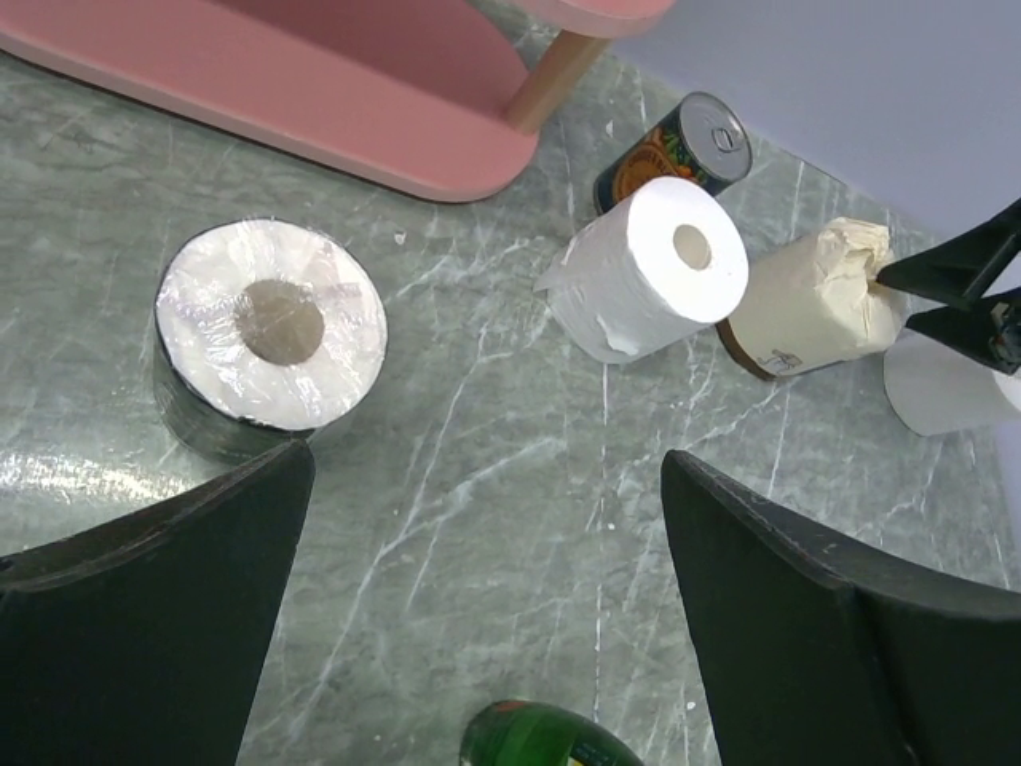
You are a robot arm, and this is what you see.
In image coordinates where y increases downward, which object has the smaller y value: the green bottle at <512, 733> or the plain white roll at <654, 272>?
A. the green bottle B. the plain white roll

B

If this photo were flipped upside down, would the green bottle at <512, 733> appear below the plain white roll?
A. yes B. no

B

